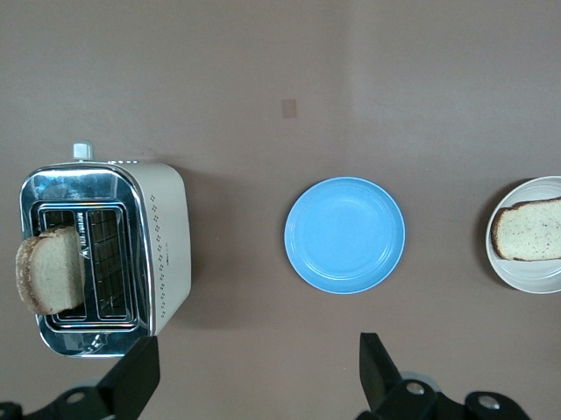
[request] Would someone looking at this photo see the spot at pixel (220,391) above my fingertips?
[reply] No.
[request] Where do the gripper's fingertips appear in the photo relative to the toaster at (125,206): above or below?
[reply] The gripper's fingertips appear below the toaster at (125,206) in the photo.
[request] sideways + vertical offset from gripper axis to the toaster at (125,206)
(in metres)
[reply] You'd move 0.176 m to the left and 0.051 m up.
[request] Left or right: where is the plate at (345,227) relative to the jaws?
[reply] Pretty sure it's right.
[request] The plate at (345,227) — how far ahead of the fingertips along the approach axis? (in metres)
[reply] About 0.411 m.
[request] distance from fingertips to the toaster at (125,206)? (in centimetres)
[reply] 30.2 cm from the fingertips.
